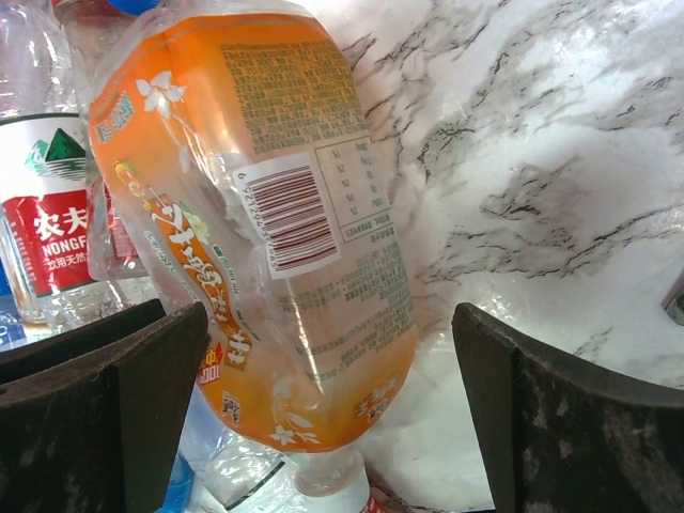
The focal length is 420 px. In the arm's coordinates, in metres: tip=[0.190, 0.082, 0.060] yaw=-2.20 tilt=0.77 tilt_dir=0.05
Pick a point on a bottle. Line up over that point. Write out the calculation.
Bottle: at (44, 200)
Spot straight below the gripper: (328, 314)
Error right in the picture ≈ -0.176 m
Error up in the picture ≈ 0.031 m
Picture right, in the arm's axes = (cos(yaw), sin(yaw)) = (cos(-2.20), sin(-2.20)) = (-0.589, -0.808)
Picture up, in the arm's axes = (-sin(yaw), cos(yaw)) = (0.808, -0.589)
Move = error right × picture right + error up × picture up = -0.176 × (-0.589, -0.808) + 0.031 × (0.808, -0.589) = (0.129, 0.124) m
Target = tip + move = (0.190, 0.082) + (0.129, 0.124) = (0.319, 0.206) m
Distance to move = √(0.129² + 0.124²) = 0.179 m
Lined up before moving (within 0.02 m)? 0.179 ≥ 0.02, so no
